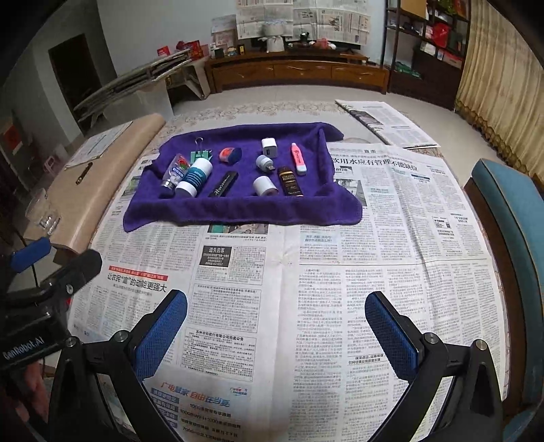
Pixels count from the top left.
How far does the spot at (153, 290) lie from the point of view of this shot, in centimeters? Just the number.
24.6

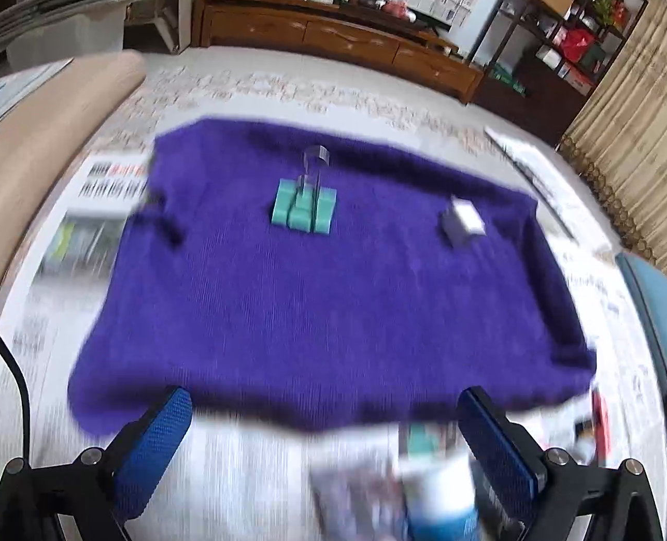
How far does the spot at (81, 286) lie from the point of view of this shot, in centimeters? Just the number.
15.6

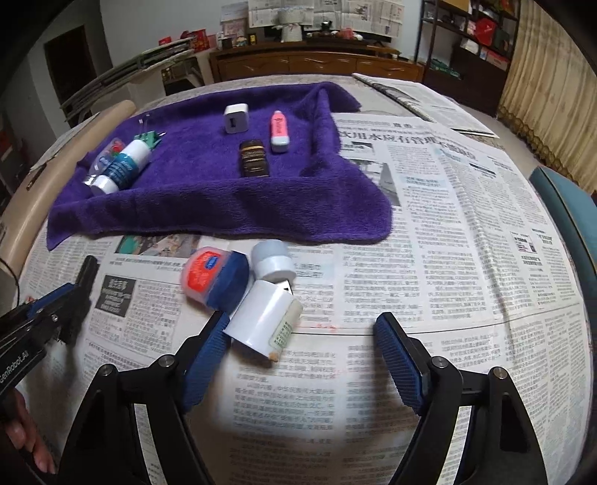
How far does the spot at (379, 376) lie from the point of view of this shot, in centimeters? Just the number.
10.4

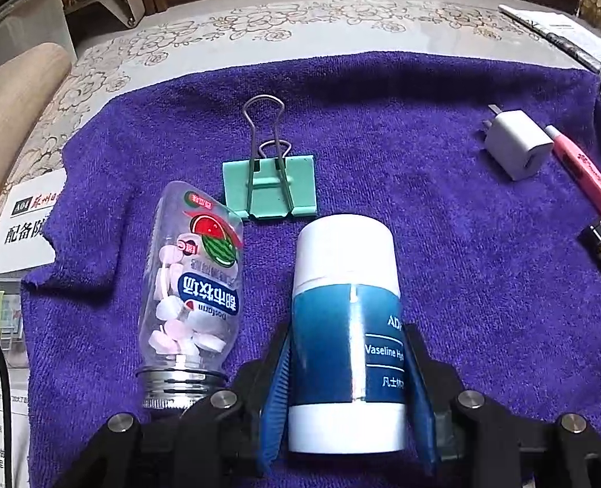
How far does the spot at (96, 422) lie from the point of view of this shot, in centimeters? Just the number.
9.8

